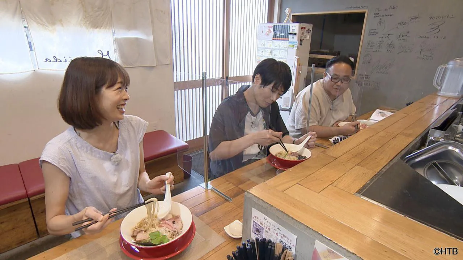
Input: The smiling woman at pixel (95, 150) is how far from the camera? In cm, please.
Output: 95.5 centimetres
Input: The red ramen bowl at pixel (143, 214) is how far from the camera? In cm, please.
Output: 85.4 centimetres
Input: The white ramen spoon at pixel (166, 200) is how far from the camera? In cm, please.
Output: 87.8 centimetres
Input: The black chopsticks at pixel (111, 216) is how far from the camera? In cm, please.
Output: 78.7 centimetres
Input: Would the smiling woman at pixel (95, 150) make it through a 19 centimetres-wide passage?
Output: No
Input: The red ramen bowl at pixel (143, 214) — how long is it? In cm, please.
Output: 20.3 centimetres
